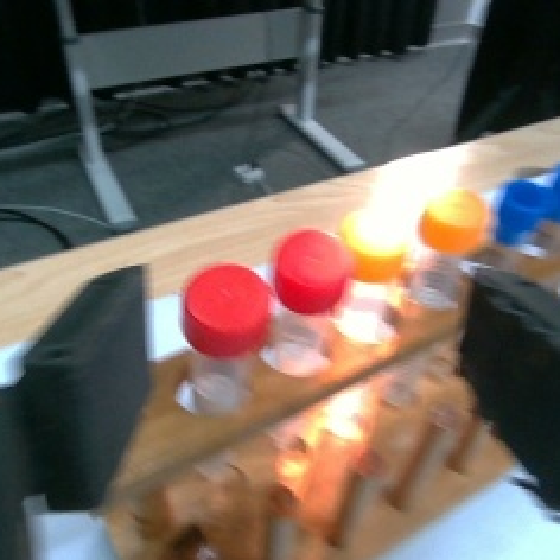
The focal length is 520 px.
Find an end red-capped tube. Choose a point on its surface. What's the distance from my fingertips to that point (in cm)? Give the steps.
Where the fingertips would meet: at (302, 320), depth ≈ 11.4 cm
End red-capped tube: at (226, 312), depth ≈ 11.5 cm
Forward = object depth - fingertip depth = 11.5 - 11.4 = 0.1 cm
Right of the fingertips ≈ -1.7 cm
Down from the fingertips ≈ -0.2 cm
Straight-line distance = √(forward² + right² + down²) = √(0.1² + (-1.7)² + (-0.2)²) = 1.7 cm
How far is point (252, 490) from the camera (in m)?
0.201
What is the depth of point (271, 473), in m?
0.207
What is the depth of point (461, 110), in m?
1.504
